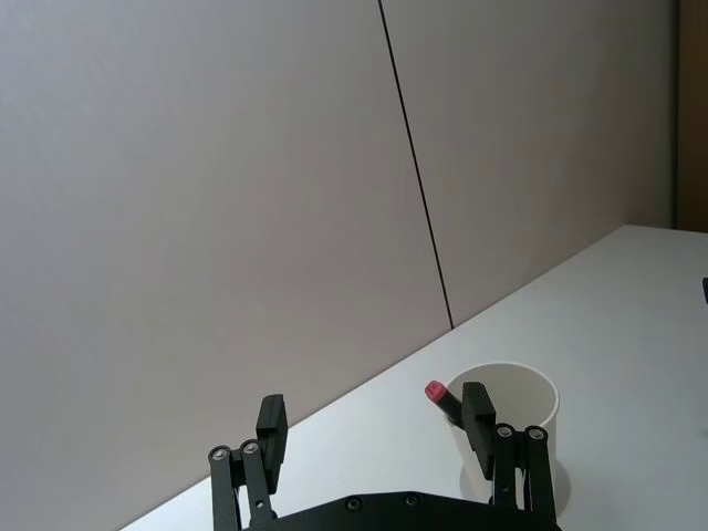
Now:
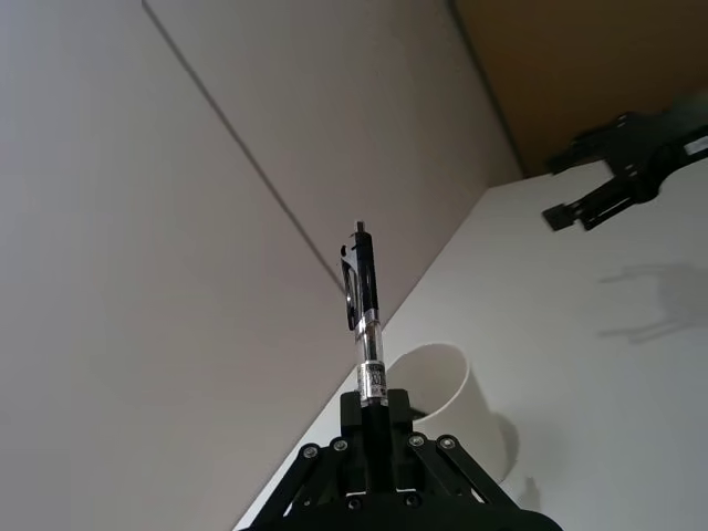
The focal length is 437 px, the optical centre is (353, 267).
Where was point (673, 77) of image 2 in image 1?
out of view
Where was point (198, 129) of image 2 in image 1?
[353, 71]
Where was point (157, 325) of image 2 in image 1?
[246, 241]
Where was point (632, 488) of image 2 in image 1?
out of view
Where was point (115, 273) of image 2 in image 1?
[229, 179]
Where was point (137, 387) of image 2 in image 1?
[208, 289]
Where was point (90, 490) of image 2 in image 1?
[138, 360]
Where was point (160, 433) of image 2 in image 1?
[212, 337]
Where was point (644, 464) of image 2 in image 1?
out of view
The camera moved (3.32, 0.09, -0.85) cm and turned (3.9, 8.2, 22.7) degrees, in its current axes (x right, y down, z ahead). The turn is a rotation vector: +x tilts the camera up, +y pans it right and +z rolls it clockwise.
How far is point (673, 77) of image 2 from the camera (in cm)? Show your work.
Same point in image 1: out of view, so can't triangulate
Depth ≈ 67.9 cm
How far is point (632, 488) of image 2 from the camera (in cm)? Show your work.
Same point in image 1: out of view, so can't triangulate
Depth ≈ 32.4 cm
